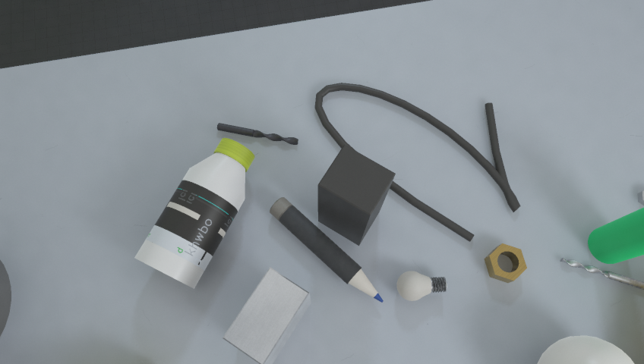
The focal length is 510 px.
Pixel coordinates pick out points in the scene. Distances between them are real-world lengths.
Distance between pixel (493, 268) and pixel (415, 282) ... 0.06m
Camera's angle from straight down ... 19°
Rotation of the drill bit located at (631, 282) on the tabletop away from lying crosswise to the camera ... 19°
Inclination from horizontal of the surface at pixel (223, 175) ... 34°
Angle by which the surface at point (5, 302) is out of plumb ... 0°
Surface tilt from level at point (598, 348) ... 49°
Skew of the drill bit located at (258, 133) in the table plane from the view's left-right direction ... 12°
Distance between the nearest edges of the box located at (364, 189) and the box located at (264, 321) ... 0.06m
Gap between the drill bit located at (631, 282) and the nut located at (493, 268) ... 0.03m
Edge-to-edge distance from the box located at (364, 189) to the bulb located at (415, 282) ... 0.04m
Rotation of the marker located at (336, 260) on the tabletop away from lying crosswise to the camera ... 43°
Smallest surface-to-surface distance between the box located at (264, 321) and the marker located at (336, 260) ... 0.03m
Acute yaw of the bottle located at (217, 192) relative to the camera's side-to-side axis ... 64°
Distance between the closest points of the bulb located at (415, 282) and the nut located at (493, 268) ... 0.04m
